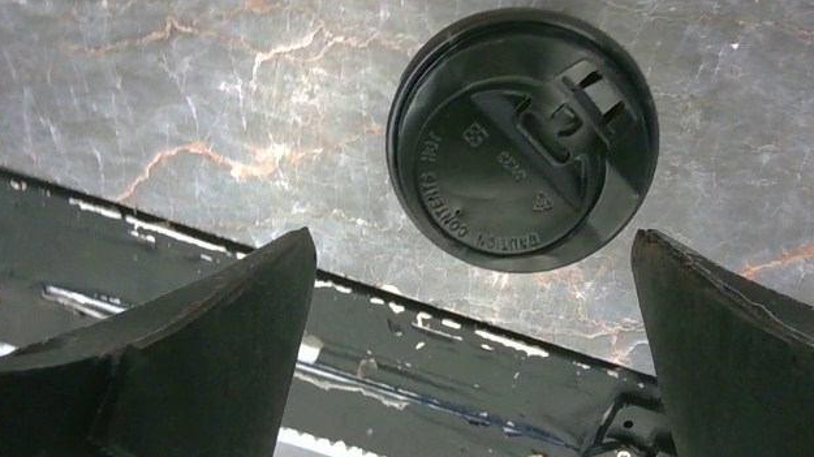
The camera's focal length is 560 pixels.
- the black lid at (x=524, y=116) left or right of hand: right
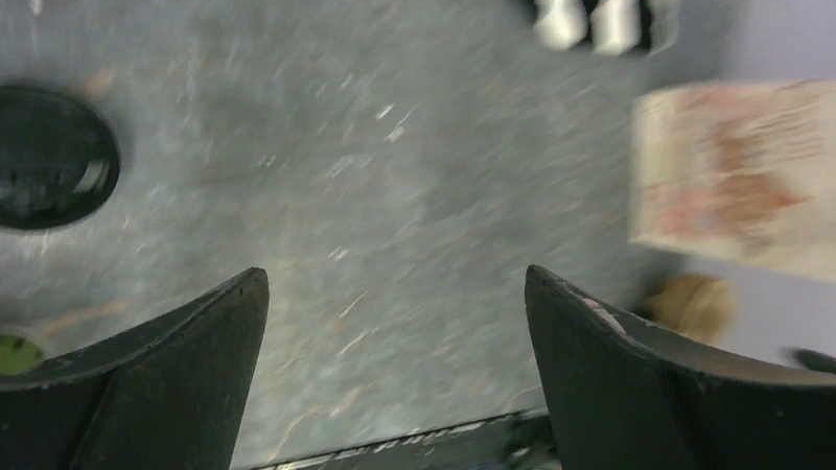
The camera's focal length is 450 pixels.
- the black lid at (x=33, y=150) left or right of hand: left
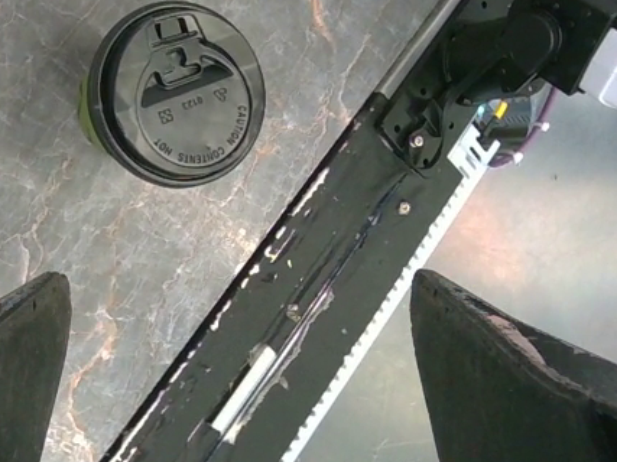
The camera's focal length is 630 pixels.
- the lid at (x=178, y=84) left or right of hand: left
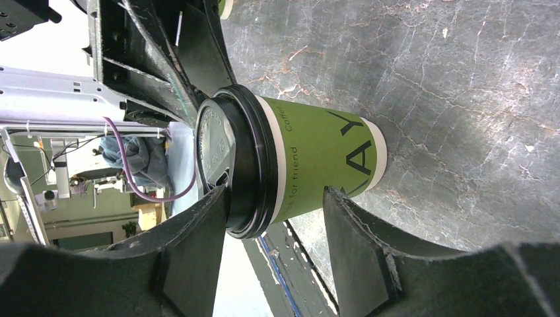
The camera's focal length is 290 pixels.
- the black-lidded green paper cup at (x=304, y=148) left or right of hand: right
